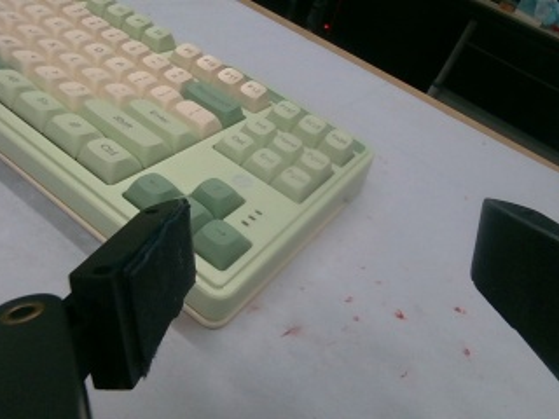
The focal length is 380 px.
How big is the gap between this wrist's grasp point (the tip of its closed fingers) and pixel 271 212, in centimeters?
7.2

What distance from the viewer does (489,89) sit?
148.4cm

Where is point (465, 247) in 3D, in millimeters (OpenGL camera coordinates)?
(126, -25, -249)

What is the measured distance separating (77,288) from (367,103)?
1.184 feet

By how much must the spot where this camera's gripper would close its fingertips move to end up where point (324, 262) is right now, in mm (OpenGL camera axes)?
(8, -20, -90)

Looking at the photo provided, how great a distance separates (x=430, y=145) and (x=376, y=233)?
0.536 ft

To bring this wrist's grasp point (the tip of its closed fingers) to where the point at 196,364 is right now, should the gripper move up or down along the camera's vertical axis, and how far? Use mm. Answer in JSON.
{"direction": "down", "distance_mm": 50}

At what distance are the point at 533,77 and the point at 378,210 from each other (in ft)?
5.039

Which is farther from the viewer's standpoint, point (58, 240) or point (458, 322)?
point (458, 322)

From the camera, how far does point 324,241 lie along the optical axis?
0.213m

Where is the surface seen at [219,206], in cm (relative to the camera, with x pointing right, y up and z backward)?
(-2.6, 0.1, -16.9)

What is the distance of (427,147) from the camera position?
1.138 feet

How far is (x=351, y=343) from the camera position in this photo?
0.169 m

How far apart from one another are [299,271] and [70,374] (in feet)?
0.477

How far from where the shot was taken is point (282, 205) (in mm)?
186

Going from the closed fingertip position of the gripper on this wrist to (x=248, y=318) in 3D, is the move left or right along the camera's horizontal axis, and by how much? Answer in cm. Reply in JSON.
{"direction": "left", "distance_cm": 2.9}

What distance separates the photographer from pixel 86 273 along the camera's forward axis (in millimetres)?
68

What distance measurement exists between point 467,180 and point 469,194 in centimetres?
2.4

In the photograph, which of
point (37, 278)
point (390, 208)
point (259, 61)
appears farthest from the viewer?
point (259, 61)

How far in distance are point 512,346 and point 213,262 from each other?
0.166m

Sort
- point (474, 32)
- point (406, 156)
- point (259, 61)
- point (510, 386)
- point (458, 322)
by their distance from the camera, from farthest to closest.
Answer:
1. point (474, 32)
2. point (259, 61)
3. point (406, 156)
4. point (458, 322)
5. point (510, 386)

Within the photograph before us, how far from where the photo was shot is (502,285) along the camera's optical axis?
8.8cm

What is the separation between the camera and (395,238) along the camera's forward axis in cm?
23.5

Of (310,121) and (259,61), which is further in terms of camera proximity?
(259,61)

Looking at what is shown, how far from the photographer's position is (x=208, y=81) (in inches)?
9.75

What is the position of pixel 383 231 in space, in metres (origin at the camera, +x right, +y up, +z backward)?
(0.066, -0.014, -0.236)

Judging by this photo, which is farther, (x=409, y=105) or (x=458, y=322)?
(x=409, y=105)
